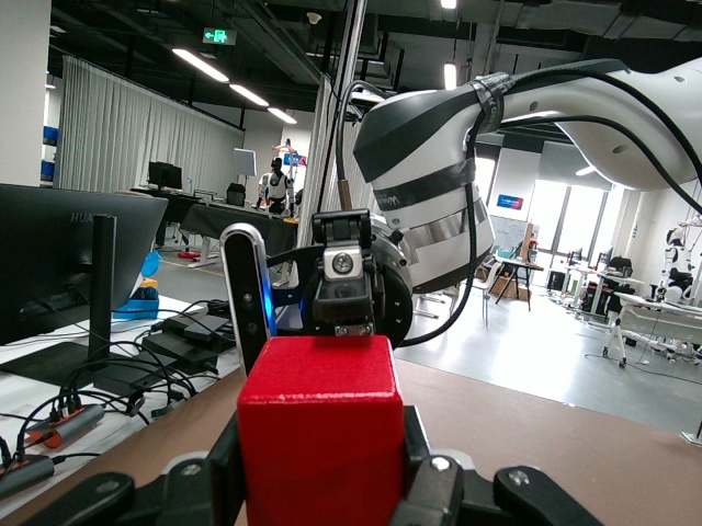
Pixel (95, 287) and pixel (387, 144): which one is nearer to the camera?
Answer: pixel (387, 144)
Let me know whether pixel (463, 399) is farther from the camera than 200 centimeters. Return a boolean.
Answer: False
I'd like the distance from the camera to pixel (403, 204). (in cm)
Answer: 41.3
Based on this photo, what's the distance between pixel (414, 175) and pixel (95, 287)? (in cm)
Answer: 79.5
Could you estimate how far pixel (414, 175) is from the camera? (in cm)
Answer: 40.2
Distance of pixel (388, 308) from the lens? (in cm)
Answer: 34.0
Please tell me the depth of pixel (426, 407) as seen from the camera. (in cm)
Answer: 104.2
